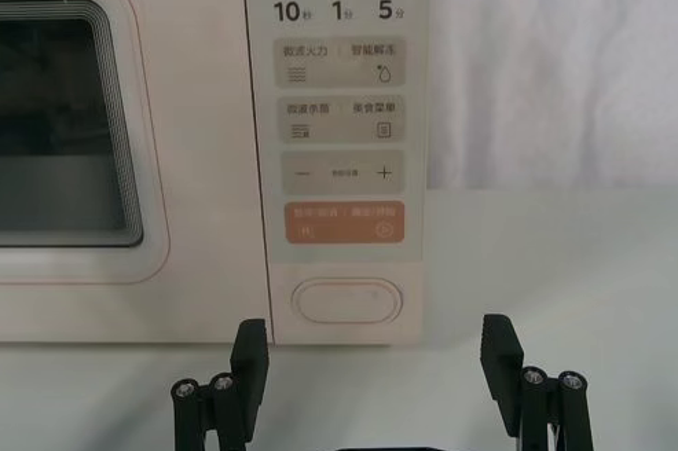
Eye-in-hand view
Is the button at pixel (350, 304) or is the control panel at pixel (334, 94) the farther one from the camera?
button
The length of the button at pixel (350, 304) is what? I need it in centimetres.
5.8
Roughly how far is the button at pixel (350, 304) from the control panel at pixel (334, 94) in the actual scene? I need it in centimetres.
11.4
